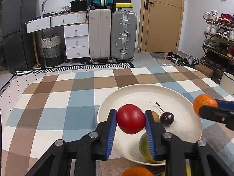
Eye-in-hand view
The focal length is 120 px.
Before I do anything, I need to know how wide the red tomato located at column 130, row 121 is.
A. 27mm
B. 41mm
A
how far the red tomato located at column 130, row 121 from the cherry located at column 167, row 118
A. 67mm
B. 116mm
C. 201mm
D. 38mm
B
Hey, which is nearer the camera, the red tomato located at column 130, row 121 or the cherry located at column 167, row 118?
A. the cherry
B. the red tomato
B
